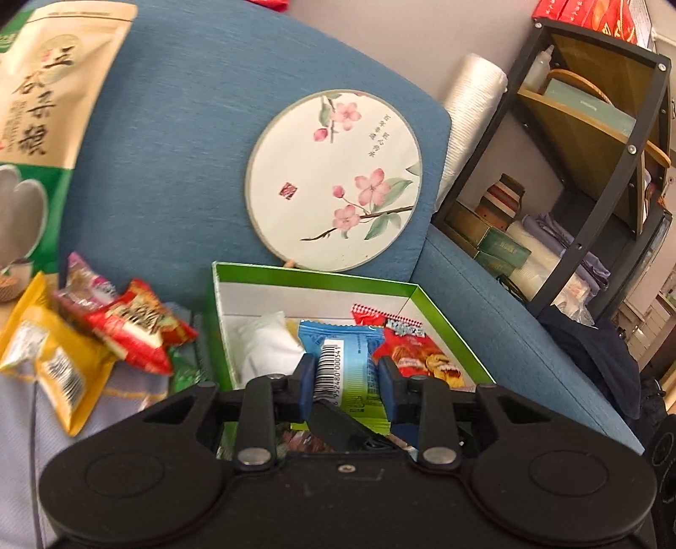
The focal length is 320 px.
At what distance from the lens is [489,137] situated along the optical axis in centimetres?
49.1

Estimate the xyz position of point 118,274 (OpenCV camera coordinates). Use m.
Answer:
(-0.222, -0.016, 0.246)

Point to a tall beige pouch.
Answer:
(47, 97)

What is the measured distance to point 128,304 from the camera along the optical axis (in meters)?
0.217

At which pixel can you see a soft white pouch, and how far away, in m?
(266,346), 0.243 m

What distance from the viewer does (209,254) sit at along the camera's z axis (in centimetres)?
29.2

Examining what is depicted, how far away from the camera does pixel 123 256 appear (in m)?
0.242

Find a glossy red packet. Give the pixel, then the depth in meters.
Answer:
[416, 353], 0.266 meters

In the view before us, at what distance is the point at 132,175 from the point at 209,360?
18.4 centimetres

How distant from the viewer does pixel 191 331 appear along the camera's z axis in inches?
10.50

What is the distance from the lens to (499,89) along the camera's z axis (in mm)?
395

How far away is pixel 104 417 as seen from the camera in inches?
6.57

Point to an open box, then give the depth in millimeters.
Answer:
[313,277], 343 millimeters

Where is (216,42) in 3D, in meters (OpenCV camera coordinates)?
(-0.123, -0.233, 0.208)

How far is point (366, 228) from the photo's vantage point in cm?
35.6

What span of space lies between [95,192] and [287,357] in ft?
0.744

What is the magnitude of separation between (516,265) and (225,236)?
56.6 centimetres

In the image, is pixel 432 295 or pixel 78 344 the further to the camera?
pixel 432 295

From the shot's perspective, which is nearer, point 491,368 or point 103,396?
point 103,396

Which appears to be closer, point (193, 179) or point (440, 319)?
point (193, 179)

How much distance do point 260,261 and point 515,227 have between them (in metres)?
0.679

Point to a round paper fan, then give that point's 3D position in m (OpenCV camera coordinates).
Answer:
(334, 182), at (-0.013, -0.110, 0.309)

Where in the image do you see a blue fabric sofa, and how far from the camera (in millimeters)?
(169, 148), 227 millimeters
